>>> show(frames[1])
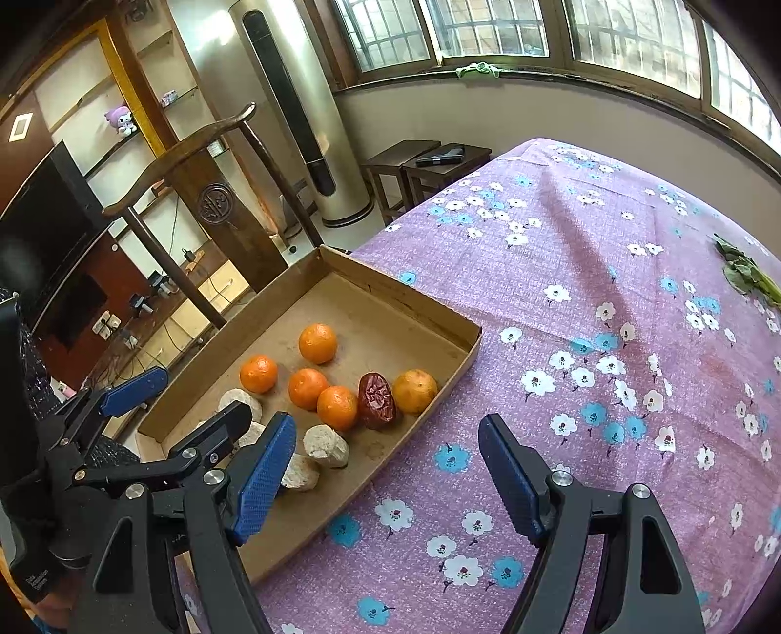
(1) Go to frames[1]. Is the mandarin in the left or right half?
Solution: left
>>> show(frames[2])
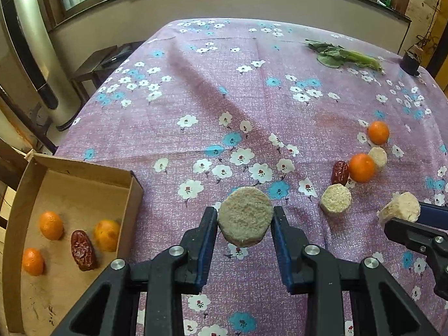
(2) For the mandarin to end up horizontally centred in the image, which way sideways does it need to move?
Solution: left
